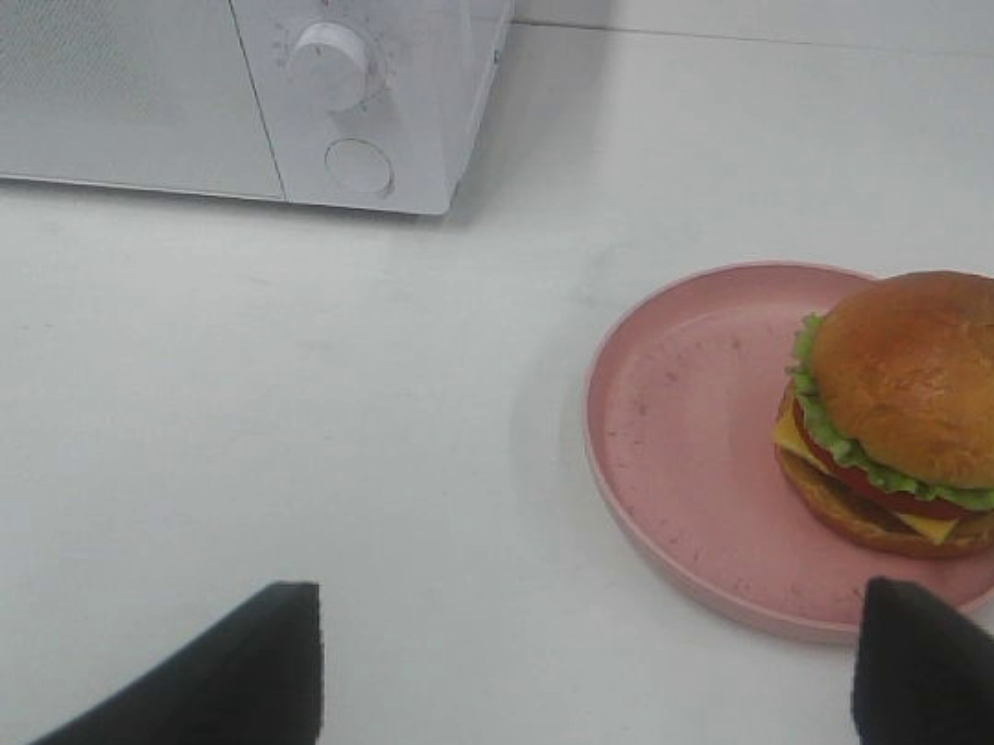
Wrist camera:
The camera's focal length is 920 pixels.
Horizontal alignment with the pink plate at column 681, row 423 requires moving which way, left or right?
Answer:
From what I can see, right.
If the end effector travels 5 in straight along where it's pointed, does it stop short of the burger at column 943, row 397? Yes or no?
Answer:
Yes.
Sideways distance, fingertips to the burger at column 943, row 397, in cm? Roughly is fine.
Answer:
My estimate is 13 cm right.
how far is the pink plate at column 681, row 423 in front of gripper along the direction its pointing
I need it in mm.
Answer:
294 mm in the pointing direction.
